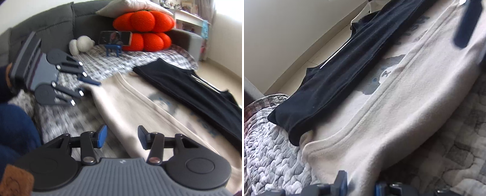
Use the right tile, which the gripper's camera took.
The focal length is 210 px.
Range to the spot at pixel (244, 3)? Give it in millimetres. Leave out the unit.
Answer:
1693
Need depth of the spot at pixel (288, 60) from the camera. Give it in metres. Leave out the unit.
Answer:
2.073
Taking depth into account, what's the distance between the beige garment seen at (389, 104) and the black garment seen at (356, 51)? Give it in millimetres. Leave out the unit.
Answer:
153
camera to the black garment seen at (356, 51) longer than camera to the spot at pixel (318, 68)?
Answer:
Nope
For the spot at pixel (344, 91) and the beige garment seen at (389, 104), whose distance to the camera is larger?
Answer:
spot at pixel (344, 91)
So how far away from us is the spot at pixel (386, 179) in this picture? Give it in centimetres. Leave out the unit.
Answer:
15.4
